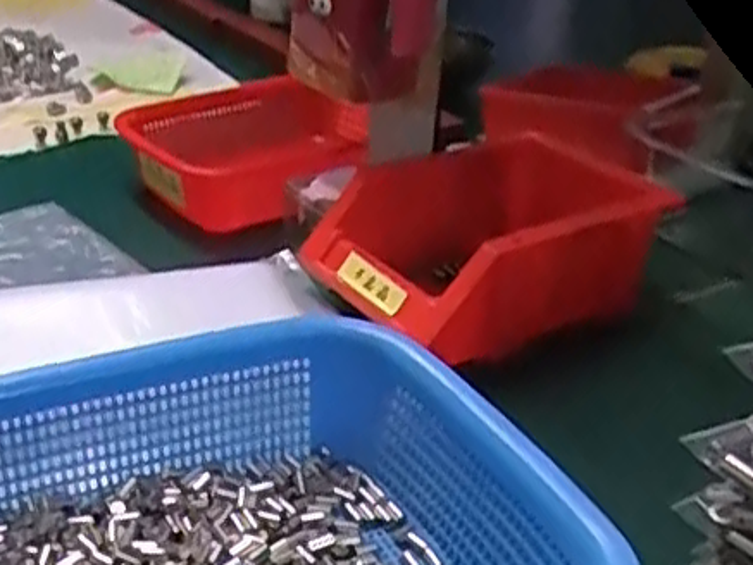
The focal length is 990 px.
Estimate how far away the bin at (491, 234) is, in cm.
57.2
